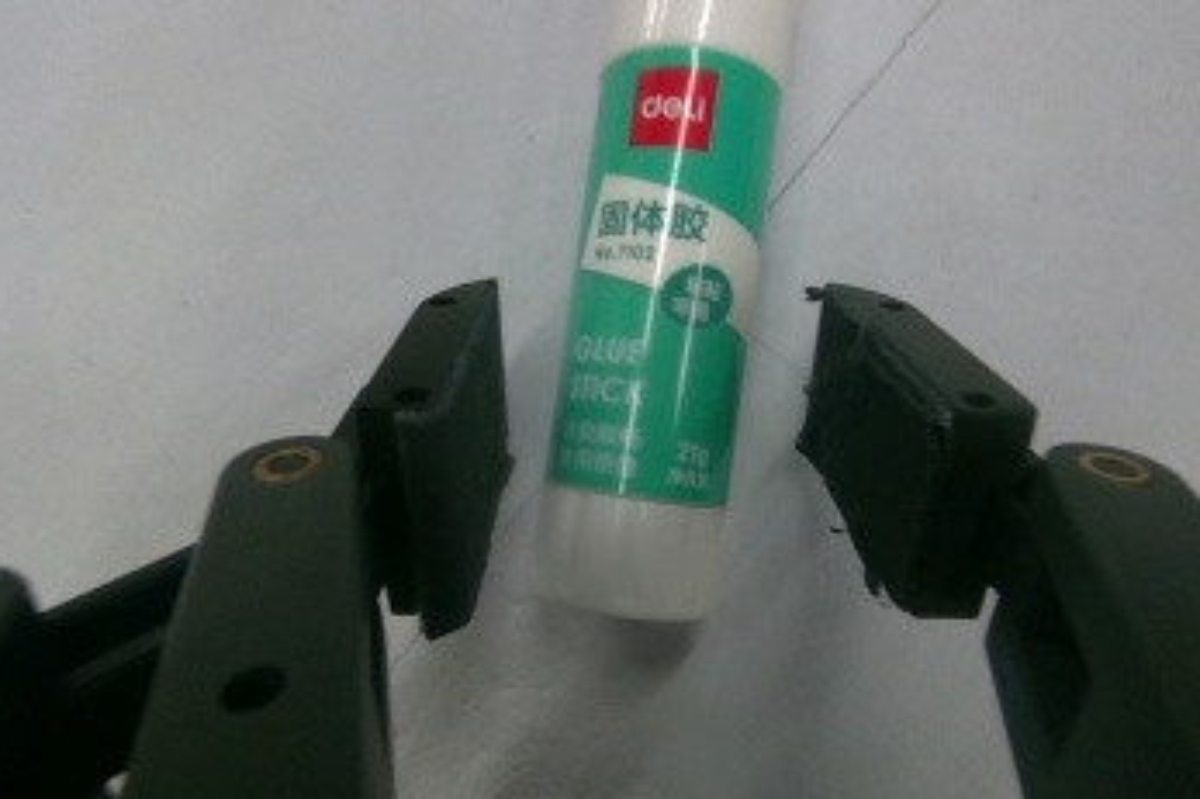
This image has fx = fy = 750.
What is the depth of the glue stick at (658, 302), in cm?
9.6
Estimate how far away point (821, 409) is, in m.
0.099
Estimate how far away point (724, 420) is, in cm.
9.5
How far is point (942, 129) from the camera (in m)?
0.116
